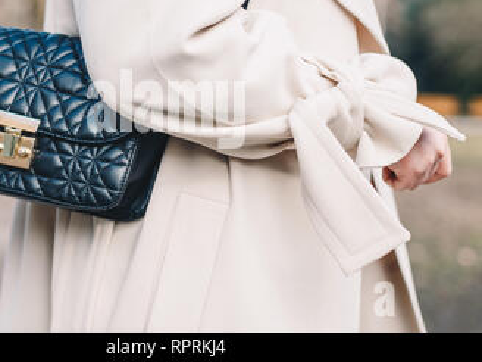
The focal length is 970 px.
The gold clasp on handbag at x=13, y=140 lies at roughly 92.6 centimetres from the camera.
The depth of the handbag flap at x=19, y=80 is 94.5 centimetres.
